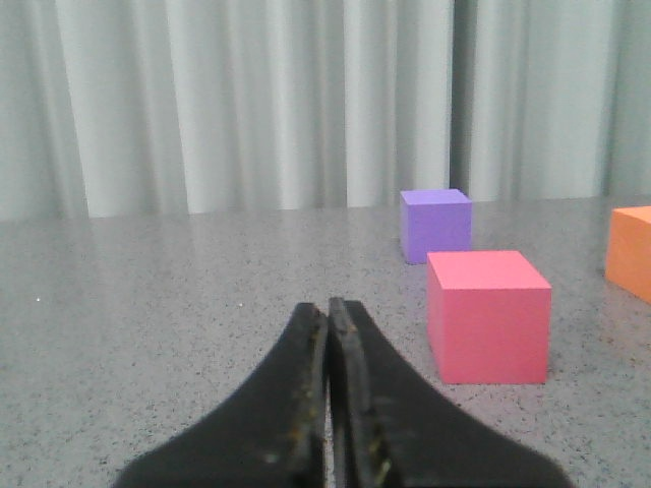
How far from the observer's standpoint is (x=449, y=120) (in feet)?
2.284

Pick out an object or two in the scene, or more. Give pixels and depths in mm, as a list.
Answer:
- red-pink cube (489, 315): 283 mm
- purple cube (436, 225): 477 mm
- orange cube (631, 252): 400 mm

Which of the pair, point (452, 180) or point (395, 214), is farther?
point (452, 180)

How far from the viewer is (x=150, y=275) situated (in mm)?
492

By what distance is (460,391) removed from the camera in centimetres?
28.8

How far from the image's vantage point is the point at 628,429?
0.251m

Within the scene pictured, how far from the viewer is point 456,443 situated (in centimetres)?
6.4

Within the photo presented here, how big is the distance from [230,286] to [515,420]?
0.270 m

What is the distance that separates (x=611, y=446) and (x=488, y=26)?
21.97 inches

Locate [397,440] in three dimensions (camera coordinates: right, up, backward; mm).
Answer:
(9, -28, -64)

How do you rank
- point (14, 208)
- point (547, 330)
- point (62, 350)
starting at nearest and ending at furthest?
point (547, 330) → point (62, 350) → point (14, 208)

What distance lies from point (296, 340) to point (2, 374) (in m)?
0.318

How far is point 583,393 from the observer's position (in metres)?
0.281

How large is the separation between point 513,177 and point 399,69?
23.3cm

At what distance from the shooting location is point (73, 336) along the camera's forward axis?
1.236ft

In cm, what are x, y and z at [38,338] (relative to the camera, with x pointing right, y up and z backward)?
(-21.5, -8.7, -37.6)

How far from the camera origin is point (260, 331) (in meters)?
0.368

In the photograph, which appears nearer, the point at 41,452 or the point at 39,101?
the point at 41,452
